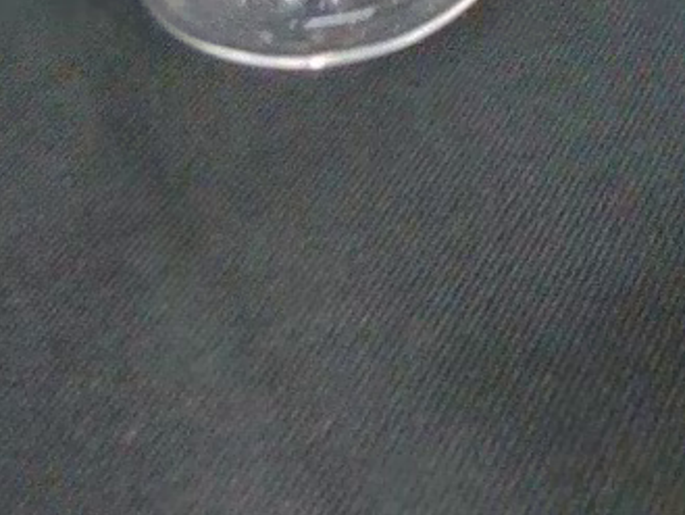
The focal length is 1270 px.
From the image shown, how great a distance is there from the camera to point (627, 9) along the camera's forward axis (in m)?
0.16

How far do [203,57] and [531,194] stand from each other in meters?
0.04

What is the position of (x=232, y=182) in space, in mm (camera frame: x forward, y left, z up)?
(140, 12, 8)

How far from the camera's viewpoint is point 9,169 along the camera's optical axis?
142 mm

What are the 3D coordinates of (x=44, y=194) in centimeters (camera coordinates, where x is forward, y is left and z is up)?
(14.0, 3.3, 0.7)

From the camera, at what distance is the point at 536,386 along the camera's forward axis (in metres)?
0.12

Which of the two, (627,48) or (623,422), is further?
(627,48)

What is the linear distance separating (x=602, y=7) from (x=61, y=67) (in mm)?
66

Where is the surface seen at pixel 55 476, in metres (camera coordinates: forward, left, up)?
(0.115, 0.026, -0.020)

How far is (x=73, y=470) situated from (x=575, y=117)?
0.07 meters

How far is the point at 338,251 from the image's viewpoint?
133 millimetres

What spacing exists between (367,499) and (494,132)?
0.161 feet

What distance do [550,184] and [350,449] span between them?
3.9 centimetres

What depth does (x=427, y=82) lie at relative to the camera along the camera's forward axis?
0.15 metres

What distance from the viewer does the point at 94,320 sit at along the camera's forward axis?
12.7cm

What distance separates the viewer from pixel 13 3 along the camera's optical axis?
0.535ft

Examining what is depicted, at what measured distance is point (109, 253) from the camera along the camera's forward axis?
13.3 centimetres

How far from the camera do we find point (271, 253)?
13.3cm

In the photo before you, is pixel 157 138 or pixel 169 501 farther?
pixel 157 138

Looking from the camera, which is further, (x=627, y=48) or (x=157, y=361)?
(x=627, y=48)
